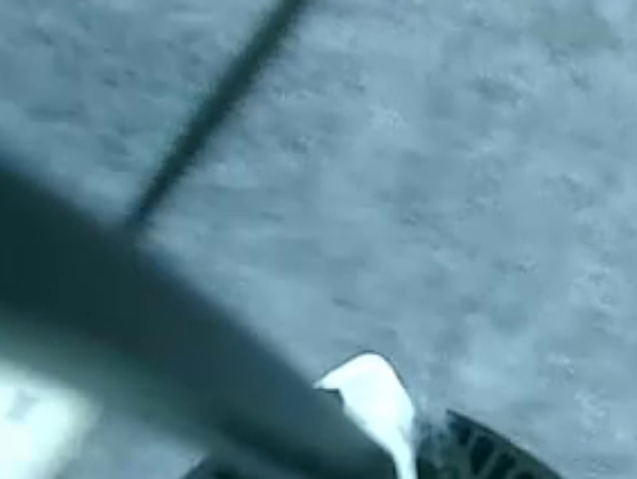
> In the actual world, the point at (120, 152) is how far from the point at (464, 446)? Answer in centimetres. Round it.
12
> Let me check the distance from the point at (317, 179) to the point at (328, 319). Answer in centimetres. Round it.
3
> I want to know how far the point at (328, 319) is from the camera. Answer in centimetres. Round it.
21
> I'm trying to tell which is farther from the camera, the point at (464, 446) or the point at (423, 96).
point at (423, 96)
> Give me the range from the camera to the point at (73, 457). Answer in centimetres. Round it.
22
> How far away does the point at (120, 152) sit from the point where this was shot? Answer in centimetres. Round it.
22
